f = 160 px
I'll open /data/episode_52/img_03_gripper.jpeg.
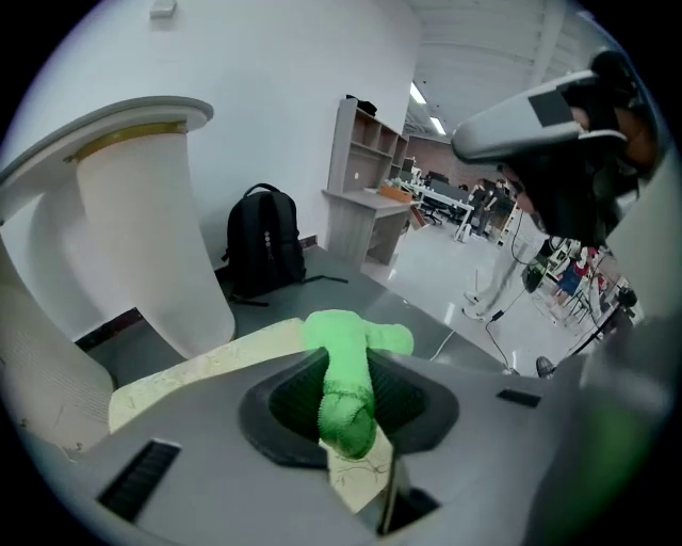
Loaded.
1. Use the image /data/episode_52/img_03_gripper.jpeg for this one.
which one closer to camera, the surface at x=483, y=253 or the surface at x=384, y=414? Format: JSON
{"result": "surface at x=384, y=414"}
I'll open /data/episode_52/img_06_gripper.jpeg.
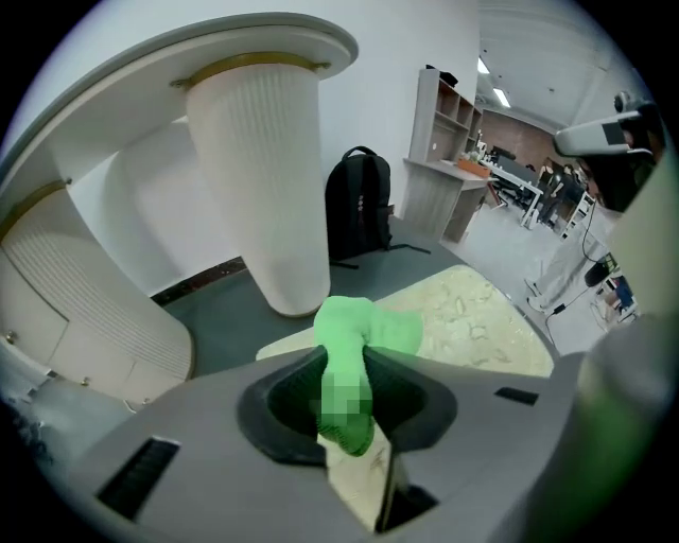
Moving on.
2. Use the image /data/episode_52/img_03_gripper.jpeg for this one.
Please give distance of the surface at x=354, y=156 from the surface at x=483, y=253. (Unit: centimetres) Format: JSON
{"result_cm": 355.7}
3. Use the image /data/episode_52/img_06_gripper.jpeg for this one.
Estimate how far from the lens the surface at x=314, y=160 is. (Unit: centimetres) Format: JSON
{"result_cm": 31.0}
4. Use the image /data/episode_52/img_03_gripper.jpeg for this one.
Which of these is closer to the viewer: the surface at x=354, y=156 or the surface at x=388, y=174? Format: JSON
{"result": "surface at x=354, y=156"}
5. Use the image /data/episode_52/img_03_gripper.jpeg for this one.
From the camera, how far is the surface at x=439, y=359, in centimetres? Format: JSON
{"result_cm": 61.3}
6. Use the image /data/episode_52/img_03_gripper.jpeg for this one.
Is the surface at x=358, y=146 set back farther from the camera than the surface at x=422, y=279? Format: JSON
{"result": false}
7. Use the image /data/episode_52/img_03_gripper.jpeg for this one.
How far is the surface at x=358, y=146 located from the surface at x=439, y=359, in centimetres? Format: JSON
{"result_cm": 132.8}
